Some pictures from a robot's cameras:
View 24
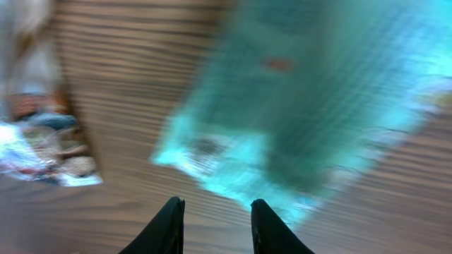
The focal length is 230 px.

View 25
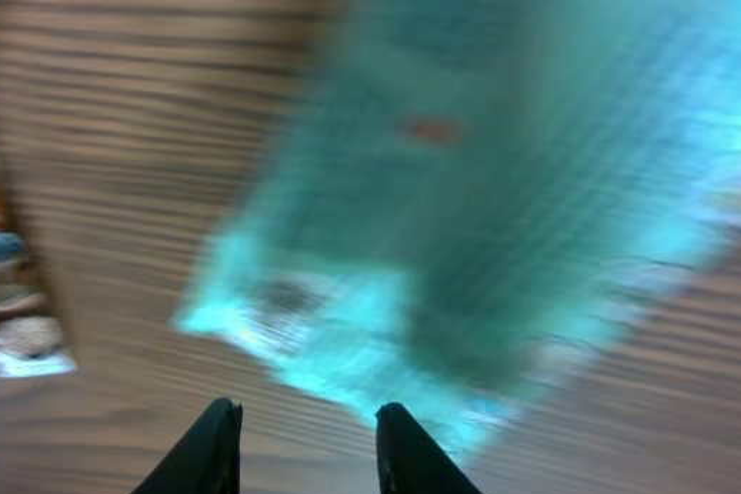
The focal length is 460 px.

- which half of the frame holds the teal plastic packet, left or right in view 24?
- right
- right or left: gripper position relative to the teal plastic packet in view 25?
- left
